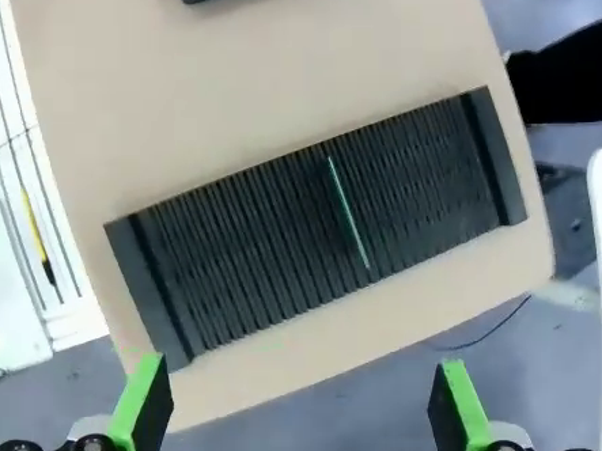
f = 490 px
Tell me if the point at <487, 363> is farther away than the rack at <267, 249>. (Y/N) Y
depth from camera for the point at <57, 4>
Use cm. Looks like 49.3 cm.
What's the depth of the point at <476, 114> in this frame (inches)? The camera is 22.3 in from the point at <476, 114>.
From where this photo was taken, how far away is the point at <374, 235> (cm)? The camera is 57.0 cm from the point at <374, 235>.
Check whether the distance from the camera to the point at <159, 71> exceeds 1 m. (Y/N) N
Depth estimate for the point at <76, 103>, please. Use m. Around 0.508 m.
